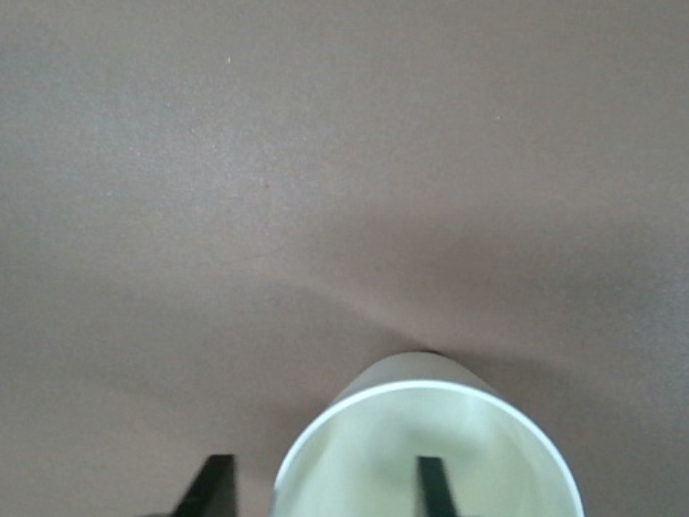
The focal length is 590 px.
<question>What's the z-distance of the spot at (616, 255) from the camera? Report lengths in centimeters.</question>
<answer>Approximately 21 cm.</answer>
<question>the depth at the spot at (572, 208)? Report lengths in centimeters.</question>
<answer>Approximately 21 cm.</answer>
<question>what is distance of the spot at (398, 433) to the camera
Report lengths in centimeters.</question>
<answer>I'd estimate 22 cm.</answer>
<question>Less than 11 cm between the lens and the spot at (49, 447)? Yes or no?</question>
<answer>no</answer>
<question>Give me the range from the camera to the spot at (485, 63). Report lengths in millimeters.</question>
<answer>Looks like 209 mm.</answer>
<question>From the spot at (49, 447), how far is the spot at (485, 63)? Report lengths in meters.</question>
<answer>0.22 m</answer>
